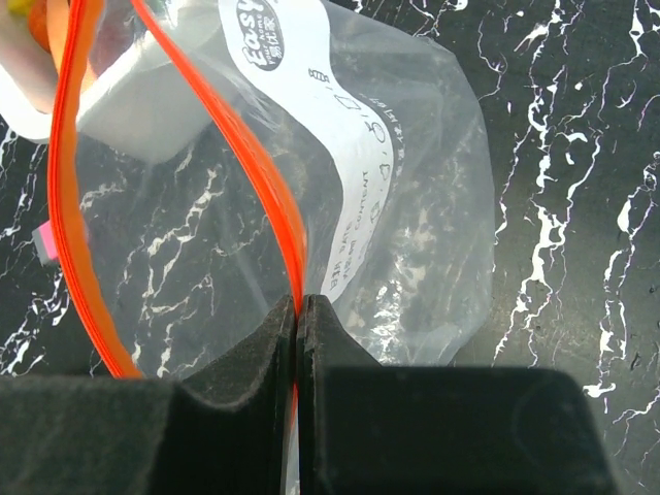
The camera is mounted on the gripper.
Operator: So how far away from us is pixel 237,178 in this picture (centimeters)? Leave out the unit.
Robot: 44.4
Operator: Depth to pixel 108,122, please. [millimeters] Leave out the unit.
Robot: 370
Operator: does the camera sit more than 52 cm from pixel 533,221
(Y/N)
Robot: N
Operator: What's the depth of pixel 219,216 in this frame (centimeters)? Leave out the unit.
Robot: 44.3
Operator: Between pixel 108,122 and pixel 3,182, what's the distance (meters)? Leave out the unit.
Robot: 0.253
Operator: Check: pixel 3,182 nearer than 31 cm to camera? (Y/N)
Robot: N
